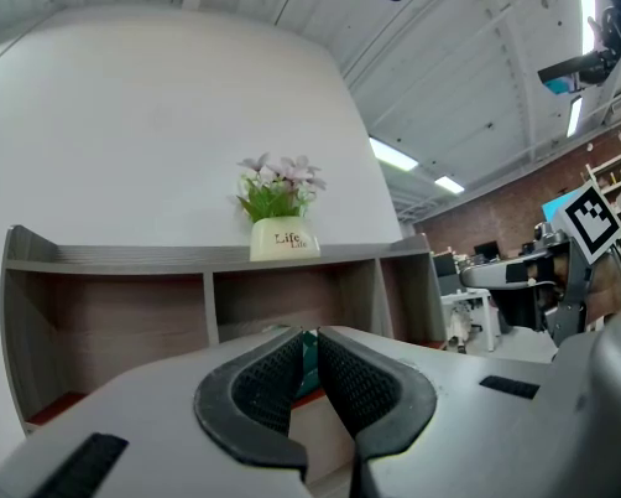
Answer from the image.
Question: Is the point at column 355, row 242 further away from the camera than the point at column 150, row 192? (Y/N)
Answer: Y.

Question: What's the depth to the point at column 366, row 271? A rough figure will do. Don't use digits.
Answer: Fifteen inches.

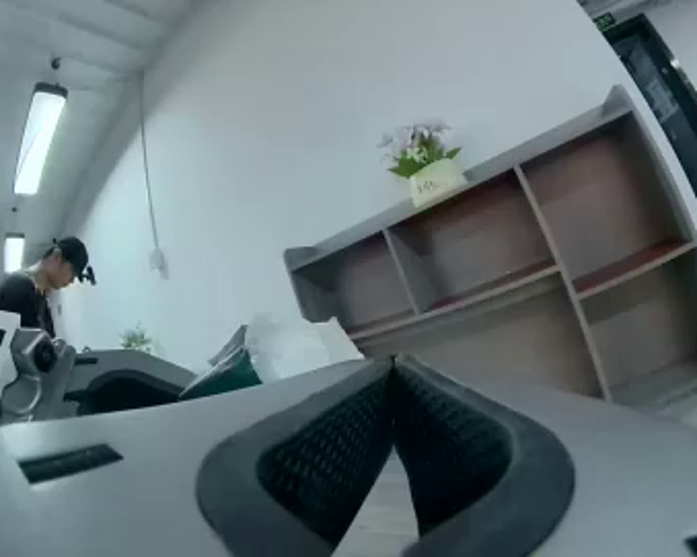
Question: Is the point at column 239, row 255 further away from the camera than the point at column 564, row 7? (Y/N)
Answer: Y.

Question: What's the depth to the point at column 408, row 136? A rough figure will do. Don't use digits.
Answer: Twenty-three inches.

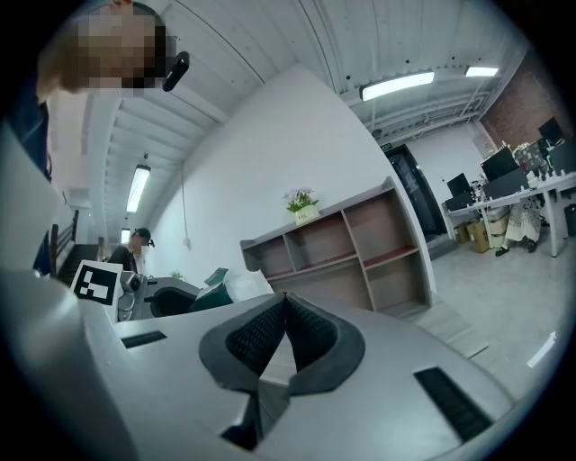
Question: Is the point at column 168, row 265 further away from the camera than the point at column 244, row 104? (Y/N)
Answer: Y.

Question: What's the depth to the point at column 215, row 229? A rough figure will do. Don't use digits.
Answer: Forty-five inches.

